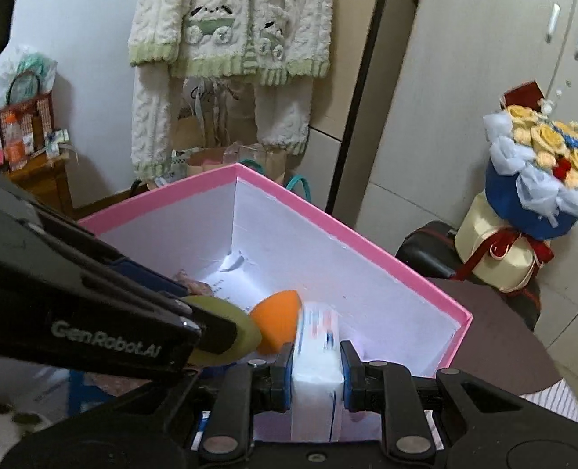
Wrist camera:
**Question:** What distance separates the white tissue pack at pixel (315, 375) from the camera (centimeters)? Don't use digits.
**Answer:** Ten centimetres

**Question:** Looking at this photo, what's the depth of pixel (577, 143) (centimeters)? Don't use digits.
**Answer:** Thirty-seven centimetres

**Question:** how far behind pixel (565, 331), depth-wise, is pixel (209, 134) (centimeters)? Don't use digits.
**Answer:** Seventy-five centimetres

